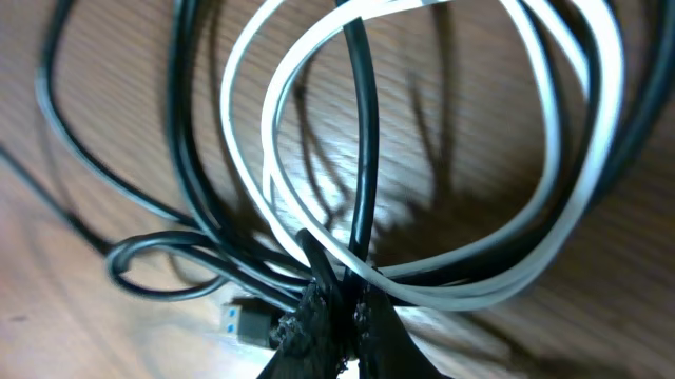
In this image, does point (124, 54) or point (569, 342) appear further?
point (124, 54)

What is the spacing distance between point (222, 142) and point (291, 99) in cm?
3.4

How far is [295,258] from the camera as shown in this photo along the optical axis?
0.12 meters

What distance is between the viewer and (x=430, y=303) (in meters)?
0.09

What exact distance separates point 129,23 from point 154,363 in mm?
159

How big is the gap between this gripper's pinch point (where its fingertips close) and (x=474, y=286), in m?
0.04

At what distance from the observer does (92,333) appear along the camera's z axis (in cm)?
18.7

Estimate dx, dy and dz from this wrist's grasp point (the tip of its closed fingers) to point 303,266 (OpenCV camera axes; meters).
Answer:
(-0.011, -0.006, 0.029)

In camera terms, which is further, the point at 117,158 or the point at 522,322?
the point at 117,158

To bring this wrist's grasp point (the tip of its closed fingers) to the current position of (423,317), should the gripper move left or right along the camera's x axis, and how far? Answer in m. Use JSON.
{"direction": "right", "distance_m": 0.029}

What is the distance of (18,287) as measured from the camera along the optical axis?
210 mm

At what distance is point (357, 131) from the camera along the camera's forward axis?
10.8 cm

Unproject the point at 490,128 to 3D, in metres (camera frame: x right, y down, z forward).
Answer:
(0.043, -0.016, 0.093)

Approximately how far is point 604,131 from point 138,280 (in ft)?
0.62

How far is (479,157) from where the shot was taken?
96 mm

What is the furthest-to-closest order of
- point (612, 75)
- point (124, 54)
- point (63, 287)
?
point (63, 287) > point (124, 54) > point (612, 75)

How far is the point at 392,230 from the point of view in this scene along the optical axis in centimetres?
11.0

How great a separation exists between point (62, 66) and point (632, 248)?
22.7 centimetres

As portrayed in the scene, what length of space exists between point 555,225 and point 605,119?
29 millimetres

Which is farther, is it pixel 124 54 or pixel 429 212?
pixel 124 54

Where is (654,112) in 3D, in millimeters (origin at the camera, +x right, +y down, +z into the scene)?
(75, -18, 79)

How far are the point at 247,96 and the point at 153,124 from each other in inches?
1.93

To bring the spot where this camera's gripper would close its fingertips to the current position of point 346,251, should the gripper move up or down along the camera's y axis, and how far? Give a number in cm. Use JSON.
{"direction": "up", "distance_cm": 1.8}

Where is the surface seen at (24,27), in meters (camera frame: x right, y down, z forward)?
(-0.149, -0.077, 0.163)

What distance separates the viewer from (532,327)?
0.10m

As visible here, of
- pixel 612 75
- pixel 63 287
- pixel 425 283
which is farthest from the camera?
pixel 63 287

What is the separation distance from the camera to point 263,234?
130 millimetres
